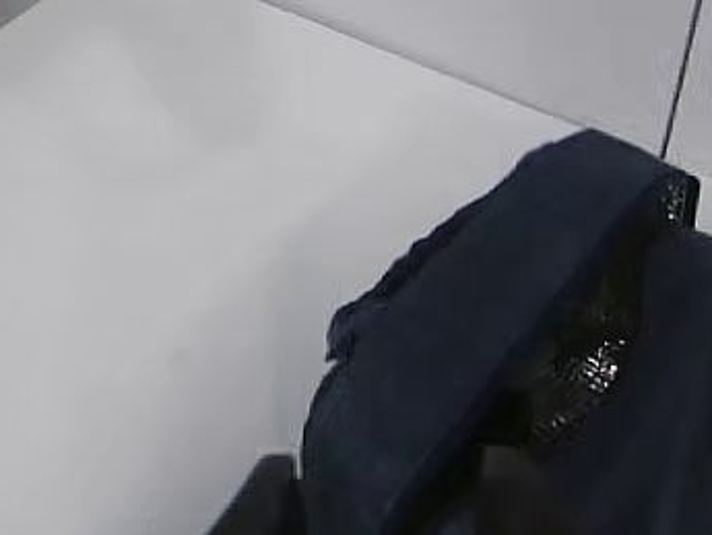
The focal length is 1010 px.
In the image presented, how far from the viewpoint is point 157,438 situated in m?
0.578

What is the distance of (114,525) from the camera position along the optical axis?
543 millimetres

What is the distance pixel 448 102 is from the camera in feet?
2.459

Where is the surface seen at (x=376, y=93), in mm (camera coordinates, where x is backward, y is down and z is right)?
(-762, -129, 16)

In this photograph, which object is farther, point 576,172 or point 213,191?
point 213,191

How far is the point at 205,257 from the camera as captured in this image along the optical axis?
66.9 centimetres

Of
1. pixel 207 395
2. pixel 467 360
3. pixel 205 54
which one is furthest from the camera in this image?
pixel 205 54

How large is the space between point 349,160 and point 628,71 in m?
0.197

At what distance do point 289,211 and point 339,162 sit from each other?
56mm

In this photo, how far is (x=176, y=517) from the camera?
54.3 cm

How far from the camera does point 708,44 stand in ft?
2.007

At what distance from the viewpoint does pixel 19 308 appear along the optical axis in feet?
2.135

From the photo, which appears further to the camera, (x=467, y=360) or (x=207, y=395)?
(x=207, y=395)

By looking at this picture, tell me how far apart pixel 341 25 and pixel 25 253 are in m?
0.307

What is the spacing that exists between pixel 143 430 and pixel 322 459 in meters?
0.253

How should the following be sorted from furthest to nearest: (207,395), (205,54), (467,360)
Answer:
(205,54) → (207,395) → (467,360)

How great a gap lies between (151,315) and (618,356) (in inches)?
13.54

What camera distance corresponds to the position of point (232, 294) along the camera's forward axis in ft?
2.119

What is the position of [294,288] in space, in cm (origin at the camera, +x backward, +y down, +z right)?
(-64.5, 1.3, -3.9)

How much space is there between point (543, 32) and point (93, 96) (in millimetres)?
342

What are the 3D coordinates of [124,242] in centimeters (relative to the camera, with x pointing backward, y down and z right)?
(-68.3, -1.6, -15.4)

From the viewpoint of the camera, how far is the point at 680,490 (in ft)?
1.201

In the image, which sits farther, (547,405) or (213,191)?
(213,191)
